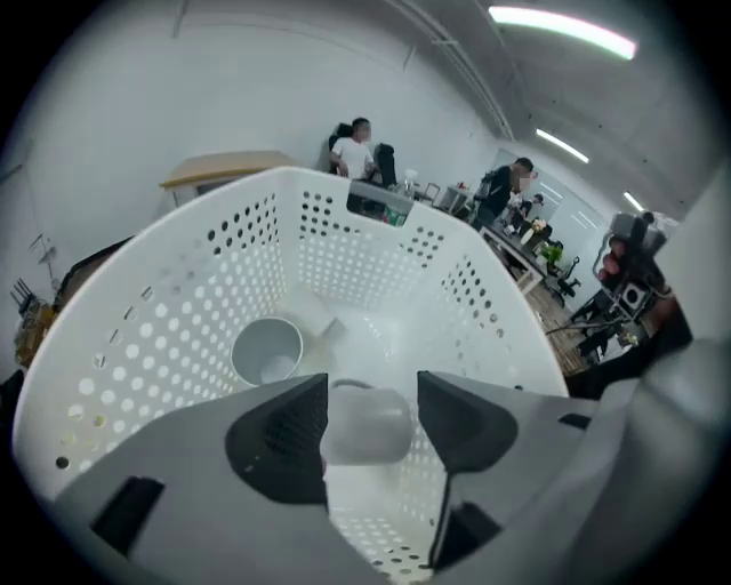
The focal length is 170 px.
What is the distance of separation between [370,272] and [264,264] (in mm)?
152

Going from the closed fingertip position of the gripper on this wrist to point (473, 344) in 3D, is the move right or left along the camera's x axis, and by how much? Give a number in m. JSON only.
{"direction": "right", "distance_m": 0.093}

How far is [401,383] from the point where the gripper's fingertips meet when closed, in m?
0.167

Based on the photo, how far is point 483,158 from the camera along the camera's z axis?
3.431 meters

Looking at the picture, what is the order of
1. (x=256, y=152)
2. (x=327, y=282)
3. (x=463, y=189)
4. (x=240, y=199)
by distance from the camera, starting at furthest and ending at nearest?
(x=463, y=189), (x=256, y=152), (x=327, y=282), (x=240, y=199)

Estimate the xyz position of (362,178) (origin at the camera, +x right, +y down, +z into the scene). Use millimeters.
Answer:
(-83, -1525, 2086)

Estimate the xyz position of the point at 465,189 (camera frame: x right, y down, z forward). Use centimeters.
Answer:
(256.2, -271.8, 382.4)

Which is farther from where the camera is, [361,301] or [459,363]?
[361,301]

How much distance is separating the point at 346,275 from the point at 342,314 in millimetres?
74

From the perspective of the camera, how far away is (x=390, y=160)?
2.238 metres

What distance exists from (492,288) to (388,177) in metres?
2.794

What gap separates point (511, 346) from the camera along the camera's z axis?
108 mm

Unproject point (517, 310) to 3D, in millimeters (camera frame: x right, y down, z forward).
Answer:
(120, 15, 113)

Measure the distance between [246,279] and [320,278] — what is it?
12.9 cm

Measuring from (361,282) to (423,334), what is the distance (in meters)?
0.127

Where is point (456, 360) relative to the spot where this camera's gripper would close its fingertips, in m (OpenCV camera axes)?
(0.085, 0.020, 0.054)

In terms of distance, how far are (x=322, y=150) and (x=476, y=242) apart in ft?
8.151

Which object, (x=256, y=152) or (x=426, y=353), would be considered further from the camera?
(x=256, y=152)

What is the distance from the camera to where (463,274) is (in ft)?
0.624

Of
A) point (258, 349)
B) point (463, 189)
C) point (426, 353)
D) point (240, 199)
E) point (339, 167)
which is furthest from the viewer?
point (463, 189)

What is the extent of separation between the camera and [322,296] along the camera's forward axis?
0.306m

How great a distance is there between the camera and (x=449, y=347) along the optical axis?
18.2 cm

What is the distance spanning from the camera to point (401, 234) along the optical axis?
0.220 m

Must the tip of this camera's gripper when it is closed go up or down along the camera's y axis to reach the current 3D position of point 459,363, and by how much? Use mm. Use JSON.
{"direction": "down", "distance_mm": 21}

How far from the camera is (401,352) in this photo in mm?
277

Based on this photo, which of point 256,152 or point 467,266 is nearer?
point 467,266

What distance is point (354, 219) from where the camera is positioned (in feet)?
0.698
